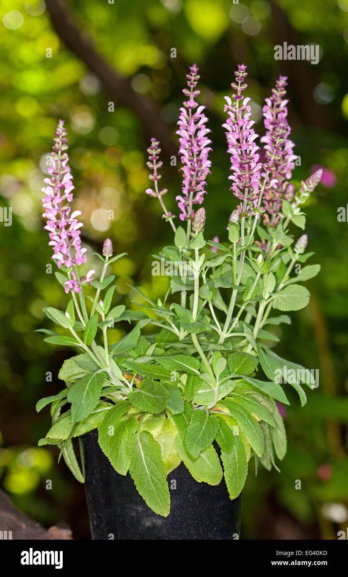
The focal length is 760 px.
Does the black plastic pot lie beyond 1.2 m of the camera? Answer yes or no. Answer: no
What distance is the potted plant located at (192, 341) from the camera at? Answer: Depth: 0.772 m.
How far away from the viewer does the green leaf located at (150, 473) sit? Answer: That's 0.721 m.
distance the green leaf located at (150, 473) and pixel (159, 424) Answer: approx 0.050 m
Does the purple flower spike located at (62, 211) sit beyond the 1.5 m mark from the camera? Answer yes or no. Answer: no
